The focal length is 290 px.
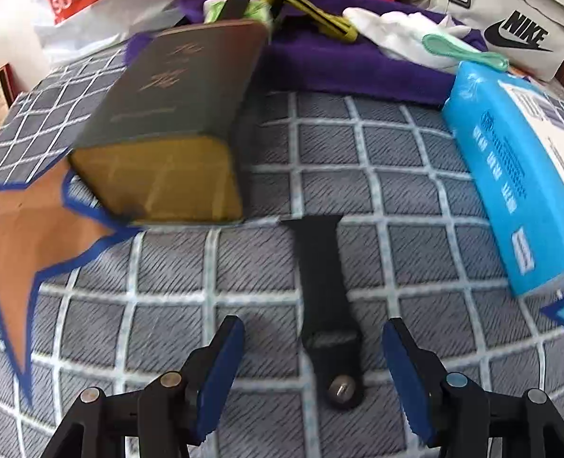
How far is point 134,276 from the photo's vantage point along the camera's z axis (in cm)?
13.2

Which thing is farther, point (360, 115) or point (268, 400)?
point (360, 115)

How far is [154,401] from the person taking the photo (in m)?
0.063

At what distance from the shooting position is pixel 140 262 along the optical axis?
0.136 metres

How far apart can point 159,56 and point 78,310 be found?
0.456ft

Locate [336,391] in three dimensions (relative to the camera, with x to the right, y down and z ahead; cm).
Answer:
(2.1, 6.7, 10.6)

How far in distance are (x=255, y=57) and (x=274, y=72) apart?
57 millimetres

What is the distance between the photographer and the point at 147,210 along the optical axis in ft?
0.449

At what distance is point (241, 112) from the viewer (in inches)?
4.47

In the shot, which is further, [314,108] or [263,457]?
[314,108]

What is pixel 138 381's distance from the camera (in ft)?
0.344

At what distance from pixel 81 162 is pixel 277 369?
12.3 centimetres

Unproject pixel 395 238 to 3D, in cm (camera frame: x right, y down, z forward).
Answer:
(5.8, 0.4, 14.1)

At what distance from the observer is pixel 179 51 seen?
0.421 ft

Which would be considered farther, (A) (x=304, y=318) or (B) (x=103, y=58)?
(B) (x=103, y=58)

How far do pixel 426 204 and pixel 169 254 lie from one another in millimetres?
141

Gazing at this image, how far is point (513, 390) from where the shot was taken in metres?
0.096

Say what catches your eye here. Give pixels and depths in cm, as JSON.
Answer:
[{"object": "black strap", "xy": [326, 299], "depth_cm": 12.7}, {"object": "purple cloth", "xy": [352, 67], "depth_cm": 17.8}]
